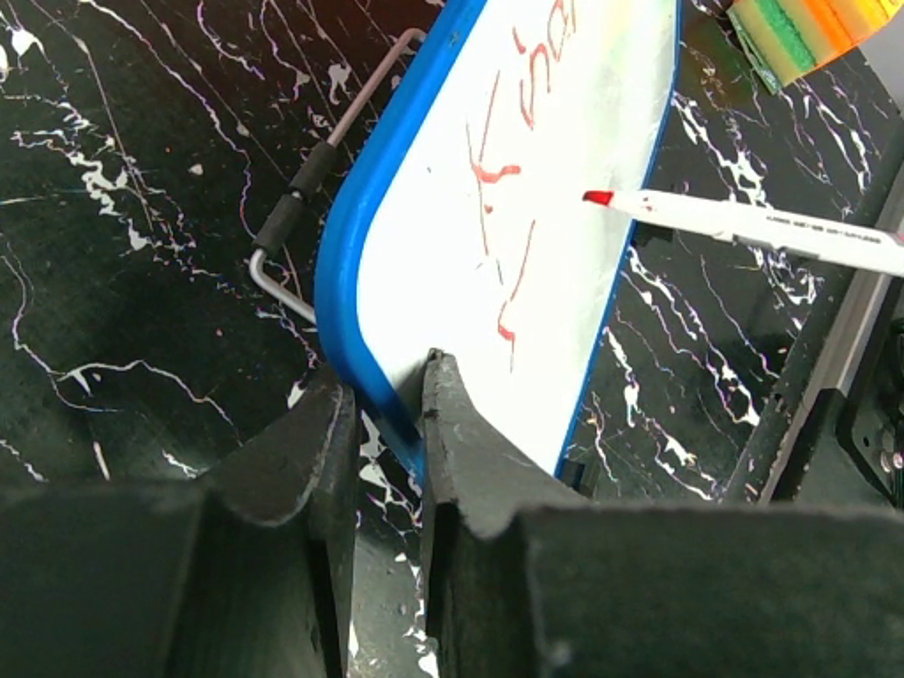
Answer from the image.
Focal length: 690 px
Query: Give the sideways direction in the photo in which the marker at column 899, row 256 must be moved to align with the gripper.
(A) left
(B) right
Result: A
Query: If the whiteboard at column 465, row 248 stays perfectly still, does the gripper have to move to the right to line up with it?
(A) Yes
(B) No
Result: A
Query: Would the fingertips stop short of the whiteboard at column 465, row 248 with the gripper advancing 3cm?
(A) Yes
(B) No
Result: B
